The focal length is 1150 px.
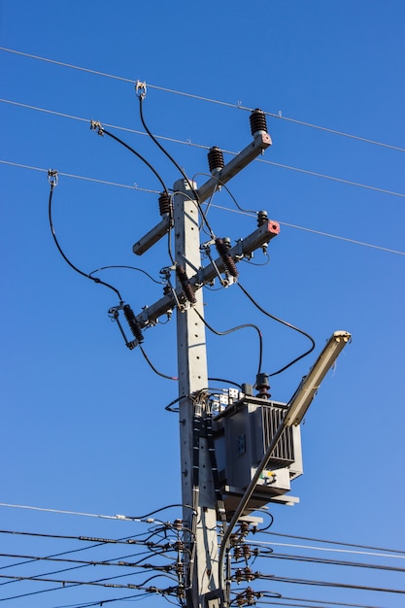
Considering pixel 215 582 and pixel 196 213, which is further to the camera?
pixel 196 213

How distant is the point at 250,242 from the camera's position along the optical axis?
533 inches

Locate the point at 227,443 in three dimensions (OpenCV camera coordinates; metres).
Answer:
(0.29, 1.59, 13.10)

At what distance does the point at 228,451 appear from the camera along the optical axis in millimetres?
13078

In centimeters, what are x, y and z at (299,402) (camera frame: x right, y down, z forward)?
(99, 101, 1171)

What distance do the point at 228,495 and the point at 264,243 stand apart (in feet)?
9.71

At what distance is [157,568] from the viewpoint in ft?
41.3

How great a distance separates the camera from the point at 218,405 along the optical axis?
13.5m

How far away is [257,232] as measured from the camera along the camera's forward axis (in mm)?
13492

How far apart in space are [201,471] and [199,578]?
1248mm

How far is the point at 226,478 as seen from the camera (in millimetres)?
12930

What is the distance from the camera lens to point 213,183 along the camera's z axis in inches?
572

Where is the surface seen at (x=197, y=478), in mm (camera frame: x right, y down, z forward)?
(-54, 1946, 12820)

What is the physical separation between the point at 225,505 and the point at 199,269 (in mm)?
2894

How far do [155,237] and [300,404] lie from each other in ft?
14.1

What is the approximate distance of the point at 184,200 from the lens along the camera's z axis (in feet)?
48.3

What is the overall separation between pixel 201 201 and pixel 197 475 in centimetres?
377

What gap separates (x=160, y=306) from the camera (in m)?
14.3

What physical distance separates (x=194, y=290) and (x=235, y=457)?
7.19ft
